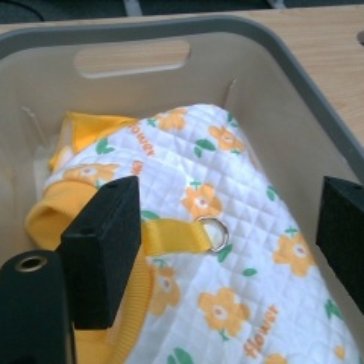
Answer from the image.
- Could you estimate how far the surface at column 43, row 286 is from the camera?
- 6.2 cm.
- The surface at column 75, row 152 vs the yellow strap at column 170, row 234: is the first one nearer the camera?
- Nope.
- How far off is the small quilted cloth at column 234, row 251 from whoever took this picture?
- 20.3 cm.
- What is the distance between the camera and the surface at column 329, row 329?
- 17.9 cm.
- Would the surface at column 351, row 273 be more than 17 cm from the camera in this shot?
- Nope.
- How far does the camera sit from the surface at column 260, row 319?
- 17.9 cm.
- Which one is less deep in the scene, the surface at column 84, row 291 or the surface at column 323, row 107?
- The surface at column 84, row 291.
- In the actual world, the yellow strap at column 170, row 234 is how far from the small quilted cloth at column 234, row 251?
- 4.4 cm.
